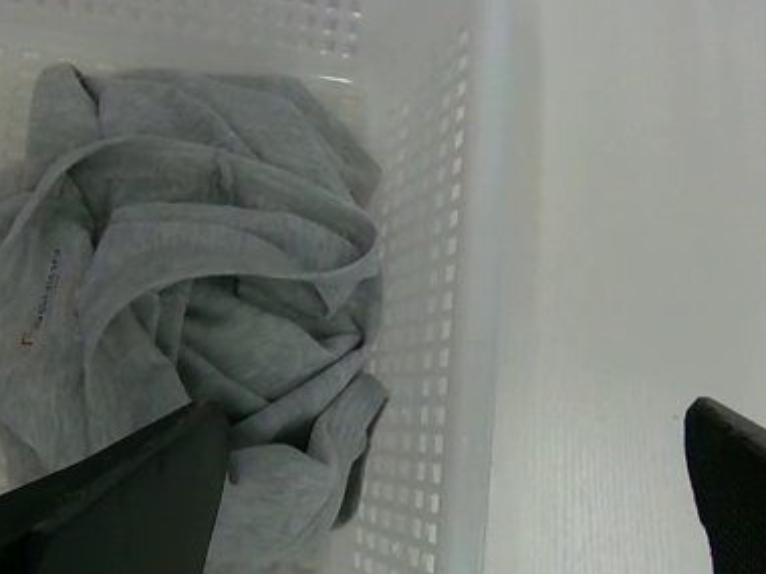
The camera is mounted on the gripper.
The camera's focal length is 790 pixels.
If you pull the grey garment at column 176, row 250 toward the centre of the photo, on which side of it are you, right or left? Return JSON. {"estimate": "right"}
If the grey garment at column 176, row 250 must leave the photo by the nearest side, which way does it travel, left or right? Return JSON. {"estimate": "left"}
